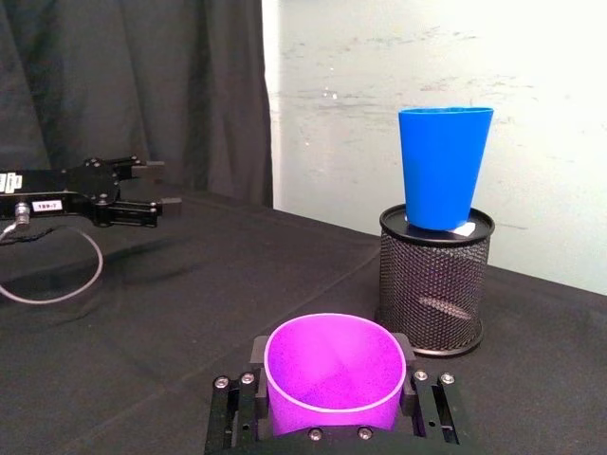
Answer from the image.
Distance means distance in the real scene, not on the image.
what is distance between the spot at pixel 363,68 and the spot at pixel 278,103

approx. 10.5 inches

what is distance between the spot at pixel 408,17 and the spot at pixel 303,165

approx. 16.2 inches

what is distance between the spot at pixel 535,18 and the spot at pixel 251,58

approx. 22.9 inches

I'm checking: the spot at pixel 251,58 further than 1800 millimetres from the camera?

nope

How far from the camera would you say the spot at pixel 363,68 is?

approx. 31.0 inches

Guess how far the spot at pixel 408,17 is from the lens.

approx. 27.5 inches

